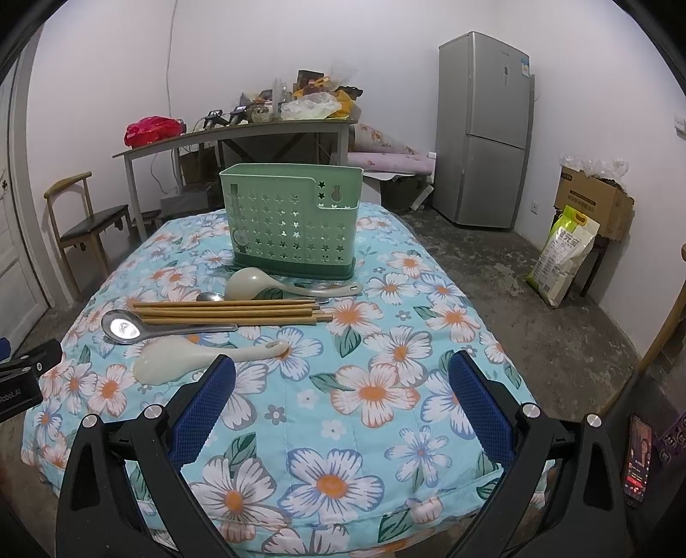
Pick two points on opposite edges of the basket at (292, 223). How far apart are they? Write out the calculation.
Physical size ≈ 15.2 cm
Edges: (284, 275), (292, 163)
Apparent size = √((292 − 284)² + (275 − 163)²) = 112 px
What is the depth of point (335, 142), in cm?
177.8
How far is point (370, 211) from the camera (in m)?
0.54
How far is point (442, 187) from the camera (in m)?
2.01
